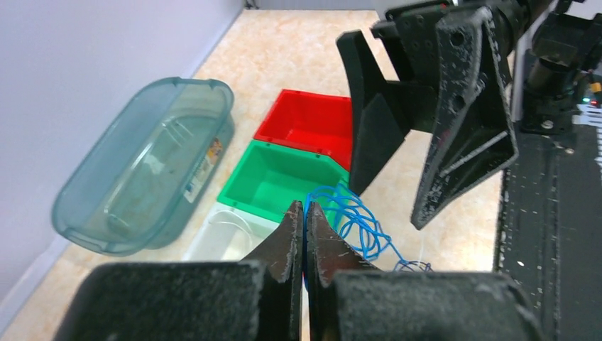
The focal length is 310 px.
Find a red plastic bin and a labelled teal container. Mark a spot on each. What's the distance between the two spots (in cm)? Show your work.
Red plastic bin: pixel (306, 124), depth ≈ 59.6 cm
Labelled teal container: pixel (130, 195), depth ≈ 61.5 cm
Offset in the image plane ≈ 38.0 cm
Depth offset = 61.5 − 59.6 = 1.9 cm
Distance = √(offset in the image plane² + depth offset²) = √(38.0² + 1.9²) = 38.0 cm
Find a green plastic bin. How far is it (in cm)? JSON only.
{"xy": [279, 173], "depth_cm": 55.5}
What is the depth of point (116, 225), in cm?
58.2
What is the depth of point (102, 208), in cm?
59.5
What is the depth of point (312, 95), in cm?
53.8
